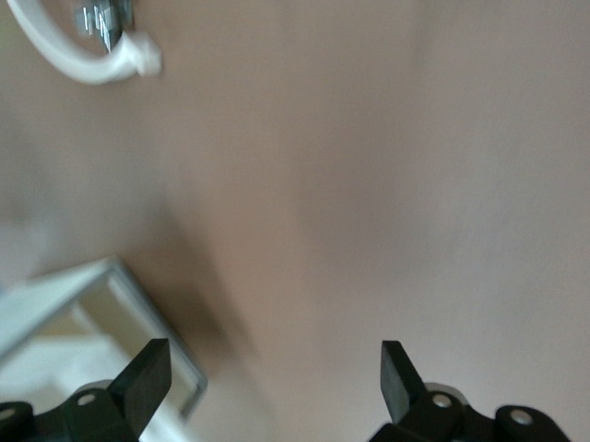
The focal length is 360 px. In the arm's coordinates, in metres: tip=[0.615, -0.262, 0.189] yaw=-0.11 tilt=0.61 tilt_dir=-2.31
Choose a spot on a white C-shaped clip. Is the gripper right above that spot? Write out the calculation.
White C-shaped clip: pixel (135, 54)
Going straight down, the gripper lands at: (369, 183)
Error right in the picture ≈ -0.216 m
Error up in the picture ≈ 0.101 m
Picture right, in the arm's axes = (cos(yaw), sin(yaw)) = (cos(-0.11), sin(-0.11)) = (0.994, -0.110)
Picture up, in the arm's axes = (-sin(yaw), cos(yaw)) = (0.110, 0.994)
Move = error right × picture right + error up × picture up = -0.216 × (0.994, -0.110) + 0.101 × (0.110, 0.994) = (-0.204, 0.124) m
Goal = tip + move = (0.615, -0.262) + (-0.204, 0.124) = (0.411, -0.138) m
Distance to move = √((-0.204)² + 0.124²) = 0.239 m
Lined up (within 0.02 m)? 0.239 ≥ 0.02, so no
